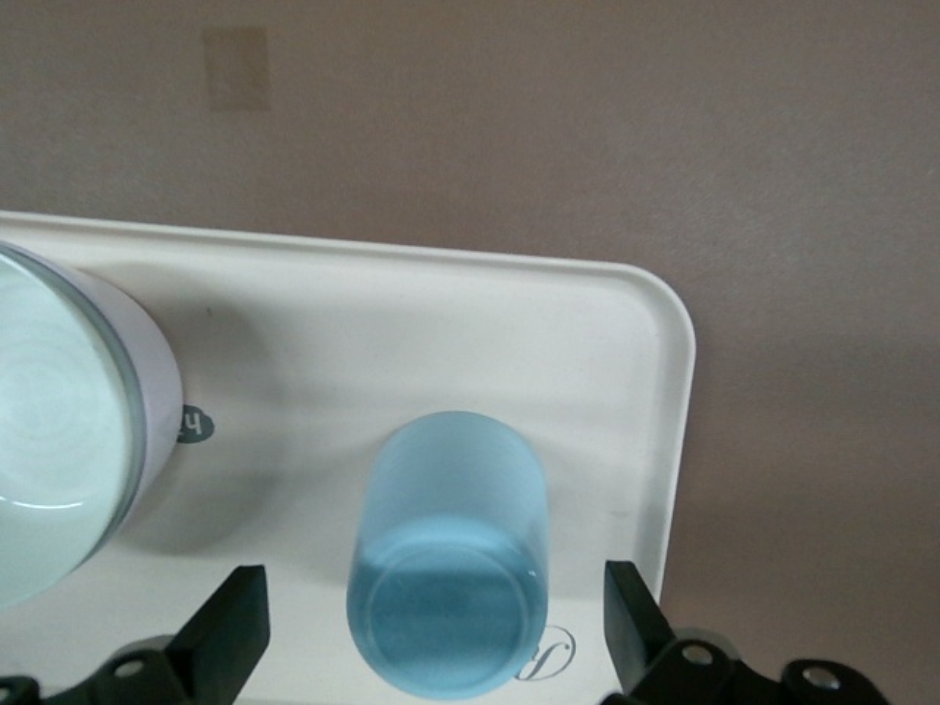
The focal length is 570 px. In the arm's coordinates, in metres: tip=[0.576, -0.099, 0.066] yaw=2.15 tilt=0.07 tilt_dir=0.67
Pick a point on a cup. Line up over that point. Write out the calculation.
Cup: at (448, 579)
Going straight down, the gripper lands at: (438, 574)
Error right in the picture ≈ 0.004 m
Error up in the picture ≈ 0.009 m
Picture right, in the arm's axes = (cos(yaw), sin(yaw)) = (cos(2.15), sin(2.15)) = (-0.547, 0.837)
Picture up, in the arm's axes = (-sin(yaw), cos(yaw)) = (-0.837, -0.547)
Move = error right · picture right + error up · picture up = 0.004 · (-0.547, 0.837) + 0.009 · (-0.837, -0.547) = (-0.010, -0.002) m
Target = tip + move = (0.576, -0.099) + (-0.010, -0.002) = (0.566, -0.101) m
Distance to move = √((-0.010)² + (-0.002)²) = 0.010 m
Lined up before the move (within 0.02 m)? 0.010 < 0.02, so yes
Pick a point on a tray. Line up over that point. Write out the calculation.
Tray: at (315, 344)
Going straight down, the gripper lands at: (438, 574)
Error right in the picture ≈ -0.051 m
Error up in the picture ≈ 0.059 m
Picture right, in the arm's axes = (cos(yaw), sin(yaw)) = (cos(2.15), sin(2.15)) = (-0.547, 0.837)
Picture up, in the arm's axes = (-sin(yaw), cos(yaw)) = (-0.837, -0.547)
Move = error right · picture right + error up · picture up = -0.051 · (-0.547, 0.837) + 0.059 · (-0.837, -0.547) = (-0.021, -0.075) m
Target = tip + move = (0.576, -0.099) + (-0.021, -0.075) = (0.555, -0.174) m
Distance to move = √((-0.021)² + (-0.075)²) = 0.078 m
Lined up before the move (within 0.02 m)? 0.078 ≥ 0.02, so no
